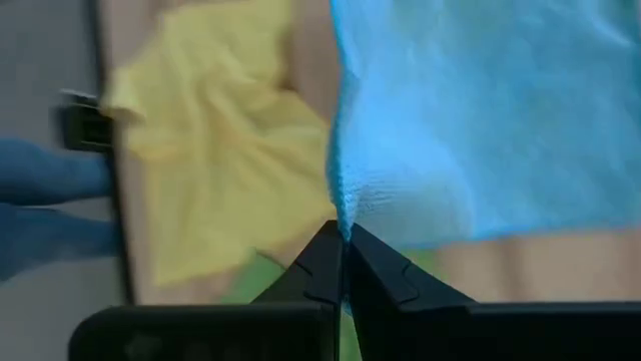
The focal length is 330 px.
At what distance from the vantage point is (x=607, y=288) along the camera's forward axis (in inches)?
11.04

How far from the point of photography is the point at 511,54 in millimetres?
285

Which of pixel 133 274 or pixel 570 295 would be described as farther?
pixel 133 274

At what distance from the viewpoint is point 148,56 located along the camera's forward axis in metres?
0.368

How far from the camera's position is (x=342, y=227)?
98mm

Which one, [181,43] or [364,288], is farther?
[181,43]

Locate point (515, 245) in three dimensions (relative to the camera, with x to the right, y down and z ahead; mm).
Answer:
(180, 60, 295)

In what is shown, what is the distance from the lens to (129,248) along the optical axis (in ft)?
1.216

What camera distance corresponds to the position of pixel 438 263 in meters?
0.308

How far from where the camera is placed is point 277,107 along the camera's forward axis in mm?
334

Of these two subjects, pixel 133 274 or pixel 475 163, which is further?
pixel 133 274

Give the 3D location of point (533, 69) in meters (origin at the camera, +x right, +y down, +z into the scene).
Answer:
(0.188, -0.096, 0.281)

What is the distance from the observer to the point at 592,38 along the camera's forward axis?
0.892ft

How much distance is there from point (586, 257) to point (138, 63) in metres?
0.495

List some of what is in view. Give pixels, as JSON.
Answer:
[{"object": "blue towel", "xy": [341, 217]}]

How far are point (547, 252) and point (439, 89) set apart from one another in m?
0.176

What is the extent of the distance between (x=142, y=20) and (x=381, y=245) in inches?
16.52

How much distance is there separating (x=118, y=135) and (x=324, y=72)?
25.0cm
